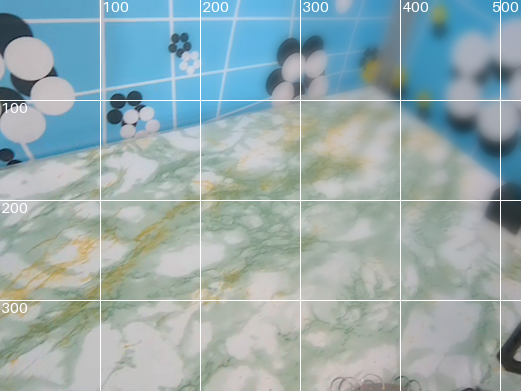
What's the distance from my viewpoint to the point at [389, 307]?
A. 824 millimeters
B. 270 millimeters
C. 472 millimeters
C
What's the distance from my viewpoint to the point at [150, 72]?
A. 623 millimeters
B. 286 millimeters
A
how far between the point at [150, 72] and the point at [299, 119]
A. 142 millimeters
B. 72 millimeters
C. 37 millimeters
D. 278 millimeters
D
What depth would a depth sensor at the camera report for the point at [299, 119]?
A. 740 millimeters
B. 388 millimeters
A
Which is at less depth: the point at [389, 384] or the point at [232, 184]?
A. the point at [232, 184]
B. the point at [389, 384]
B
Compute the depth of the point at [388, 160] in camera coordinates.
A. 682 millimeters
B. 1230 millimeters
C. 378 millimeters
A
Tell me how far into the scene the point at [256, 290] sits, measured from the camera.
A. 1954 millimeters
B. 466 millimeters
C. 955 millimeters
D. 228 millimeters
B
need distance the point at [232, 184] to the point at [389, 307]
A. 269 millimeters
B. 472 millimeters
A
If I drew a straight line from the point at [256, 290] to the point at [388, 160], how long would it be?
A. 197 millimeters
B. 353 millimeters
B
